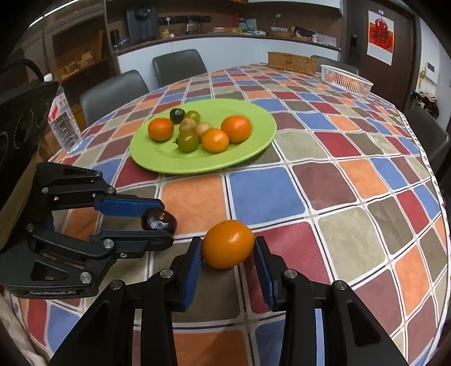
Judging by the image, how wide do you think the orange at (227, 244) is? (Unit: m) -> around 0.033m
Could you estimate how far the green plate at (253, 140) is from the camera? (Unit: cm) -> around 20.7cm
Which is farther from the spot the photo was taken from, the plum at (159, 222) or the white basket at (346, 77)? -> the white basket
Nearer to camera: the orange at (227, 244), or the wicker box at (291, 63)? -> the orange
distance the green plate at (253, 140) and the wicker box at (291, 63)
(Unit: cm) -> around 79.0cm
